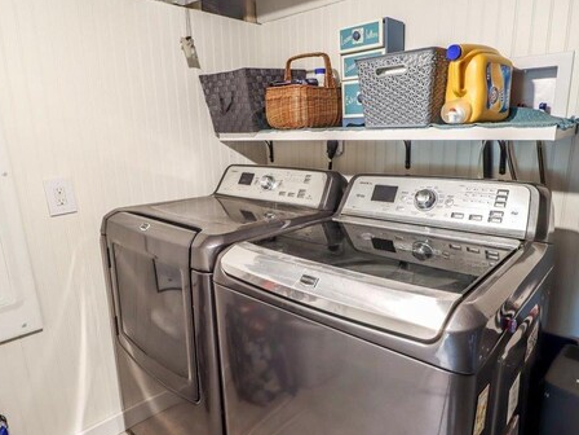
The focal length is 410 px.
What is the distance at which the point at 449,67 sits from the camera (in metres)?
1.23

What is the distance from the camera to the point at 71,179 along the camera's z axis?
1.69m

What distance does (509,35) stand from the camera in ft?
4.60

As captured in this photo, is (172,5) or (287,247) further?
(172,5)

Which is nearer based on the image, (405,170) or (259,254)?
(259,254)

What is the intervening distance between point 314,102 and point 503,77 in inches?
27.0

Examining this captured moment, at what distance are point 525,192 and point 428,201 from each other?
29cm

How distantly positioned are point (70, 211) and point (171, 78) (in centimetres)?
74

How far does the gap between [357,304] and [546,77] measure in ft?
3.61

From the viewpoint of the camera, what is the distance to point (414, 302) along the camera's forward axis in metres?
0.80

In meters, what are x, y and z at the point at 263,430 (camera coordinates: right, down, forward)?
(-0.07, 0.61, 1.16)

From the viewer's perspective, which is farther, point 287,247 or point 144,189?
point 144,189

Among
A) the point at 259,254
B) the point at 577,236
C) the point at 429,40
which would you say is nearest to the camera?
the point at 259,254

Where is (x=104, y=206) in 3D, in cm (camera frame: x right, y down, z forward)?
(-78, -4, 178)

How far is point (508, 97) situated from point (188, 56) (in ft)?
4.58

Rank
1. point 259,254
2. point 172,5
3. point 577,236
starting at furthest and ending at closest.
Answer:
1. point 172,5
2. point 577,236
3. point 259,254

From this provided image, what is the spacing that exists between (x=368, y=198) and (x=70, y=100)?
1.22 m

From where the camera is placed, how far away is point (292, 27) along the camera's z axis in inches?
81.2

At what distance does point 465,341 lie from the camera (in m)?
0.72

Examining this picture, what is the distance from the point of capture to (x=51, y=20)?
158cm

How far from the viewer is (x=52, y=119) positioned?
162 centimetres

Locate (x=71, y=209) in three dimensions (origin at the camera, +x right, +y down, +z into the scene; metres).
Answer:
(-0.87, -0.03, 1.69)

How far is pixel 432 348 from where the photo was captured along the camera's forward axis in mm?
741
